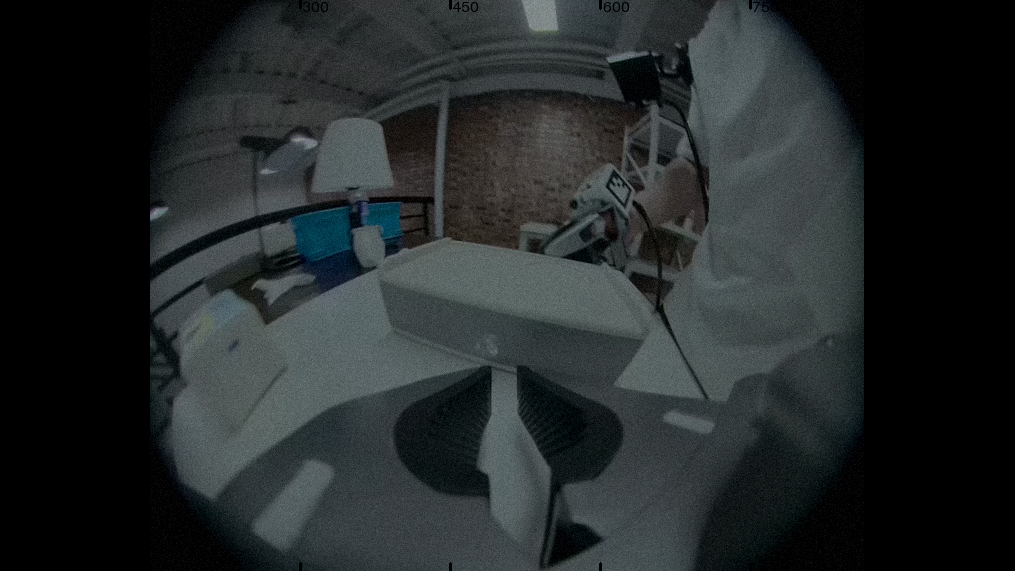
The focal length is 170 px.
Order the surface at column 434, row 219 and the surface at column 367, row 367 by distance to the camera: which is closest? The surface at column 367, row 367
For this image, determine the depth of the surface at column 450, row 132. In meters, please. About 1.43 m
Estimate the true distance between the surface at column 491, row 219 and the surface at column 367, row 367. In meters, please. About 1.80 m
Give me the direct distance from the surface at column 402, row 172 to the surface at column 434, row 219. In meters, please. About 0.82 m
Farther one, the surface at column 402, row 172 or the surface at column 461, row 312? The surface at column 402, row 172
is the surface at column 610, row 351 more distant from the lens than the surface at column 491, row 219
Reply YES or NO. NO
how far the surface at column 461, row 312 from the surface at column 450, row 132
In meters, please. About 2.24 m
